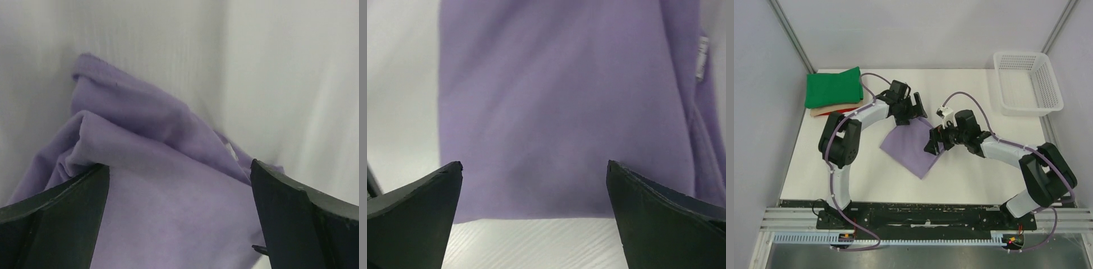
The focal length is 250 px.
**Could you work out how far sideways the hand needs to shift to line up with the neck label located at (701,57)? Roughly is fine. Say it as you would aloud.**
Right: four inches

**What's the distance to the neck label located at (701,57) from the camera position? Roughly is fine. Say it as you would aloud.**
Six inches

